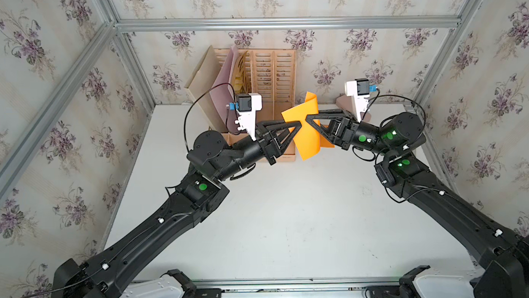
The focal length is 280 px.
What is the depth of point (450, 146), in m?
1.064
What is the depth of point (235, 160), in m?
0.561
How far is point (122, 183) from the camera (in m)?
1.026
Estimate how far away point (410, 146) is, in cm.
51.6
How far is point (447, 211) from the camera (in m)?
0.487
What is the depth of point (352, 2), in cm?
94.7
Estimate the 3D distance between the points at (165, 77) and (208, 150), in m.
0.808
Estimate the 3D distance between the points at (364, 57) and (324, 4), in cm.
28.2
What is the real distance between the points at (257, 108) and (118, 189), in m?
0.748
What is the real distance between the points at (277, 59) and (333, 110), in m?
0.524
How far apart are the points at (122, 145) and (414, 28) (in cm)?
116.1
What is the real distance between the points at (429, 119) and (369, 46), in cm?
43.5
